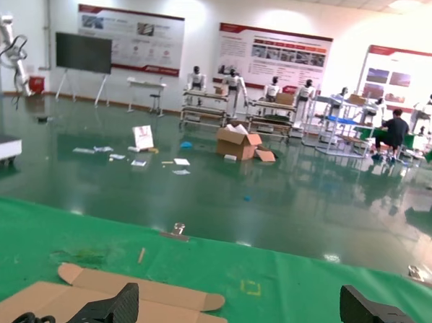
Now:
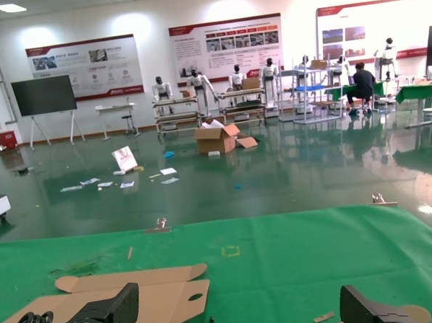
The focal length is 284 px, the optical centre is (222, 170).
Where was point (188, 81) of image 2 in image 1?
[225, 79]
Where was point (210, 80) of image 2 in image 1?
[246, 84]
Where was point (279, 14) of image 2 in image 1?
[332, 40]
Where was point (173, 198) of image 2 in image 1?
[179, 190]
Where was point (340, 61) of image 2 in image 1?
[378, 103]
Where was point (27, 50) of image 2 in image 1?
[79, 5]
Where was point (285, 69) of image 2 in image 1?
[322, 95]
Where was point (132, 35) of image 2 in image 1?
[184, 19]
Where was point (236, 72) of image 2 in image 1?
[273, 84]
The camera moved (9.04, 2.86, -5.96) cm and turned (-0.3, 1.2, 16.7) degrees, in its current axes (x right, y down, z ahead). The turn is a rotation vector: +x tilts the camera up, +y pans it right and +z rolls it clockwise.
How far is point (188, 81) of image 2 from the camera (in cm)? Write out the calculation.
Same point in image 1: (225, 79)
Lens distortion: small
With the camera's turn undone = (225, 79) rotated by (0.3, -1.2, -16.7) degrees = (193, 81)
Shift in x = 193 - 188 = 5 px, too small to triangulate
Depth ~ 690.7 cm
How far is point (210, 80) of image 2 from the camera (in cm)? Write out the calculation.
Same point in image 1: (246, 84)
Lens distortion: small
With the camera's turn undone = (246, 84) rotated by (0.3, -1.2, -16.7) degrees = (214, 80)
Shift in x = 214 - 210 = 4 px, too small to triangulate
Depth ~ 728.3 cm
